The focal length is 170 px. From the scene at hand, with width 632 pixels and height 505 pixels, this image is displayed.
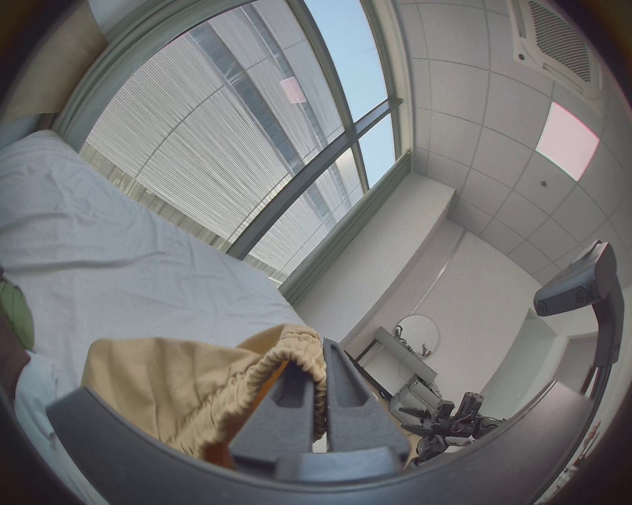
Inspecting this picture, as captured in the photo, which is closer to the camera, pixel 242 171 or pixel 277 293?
pixel 242 171

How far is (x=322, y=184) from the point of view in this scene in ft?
5.550

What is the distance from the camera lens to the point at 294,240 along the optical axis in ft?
6.101

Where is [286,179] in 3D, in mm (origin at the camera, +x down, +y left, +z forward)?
(-662, 260, 1434)

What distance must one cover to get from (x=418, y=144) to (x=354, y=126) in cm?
112.4

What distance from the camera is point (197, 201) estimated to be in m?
1.018

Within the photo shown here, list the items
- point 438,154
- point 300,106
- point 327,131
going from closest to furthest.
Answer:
1. point 300,106
2. point 327,131
3. point 438,154

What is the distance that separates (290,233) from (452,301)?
2.554 meters

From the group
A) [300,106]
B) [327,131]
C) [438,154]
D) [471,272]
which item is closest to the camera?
[300,106]

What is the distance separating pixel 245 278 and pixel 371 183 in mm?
2068

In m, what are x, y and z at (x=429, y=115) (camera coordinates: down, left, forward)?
(-1.624, -1.348, 1.421)

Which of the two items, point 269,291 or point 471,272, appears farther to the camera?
point 471,272

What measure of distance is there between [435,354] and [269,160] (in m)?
3.129

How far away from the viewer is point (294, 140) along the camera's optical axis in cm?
126.1

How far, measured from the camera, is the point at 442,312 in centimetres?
211.6

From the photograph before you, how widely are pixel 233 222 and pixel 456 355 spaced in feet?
10.752

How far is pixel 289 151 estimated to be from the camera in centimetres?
130.0

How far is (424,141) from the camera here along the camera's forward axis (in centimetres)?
178.8

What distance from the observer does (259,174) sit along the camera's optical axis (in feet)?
4.080

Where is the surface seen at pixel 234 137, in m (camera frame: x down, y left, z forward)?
(-0.791, 0.553, 0.954)

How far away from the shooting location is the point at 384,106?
154.4 cm

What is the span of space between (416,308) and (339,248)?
1519mm

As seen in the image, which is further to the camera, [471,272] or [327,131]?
[471,272]
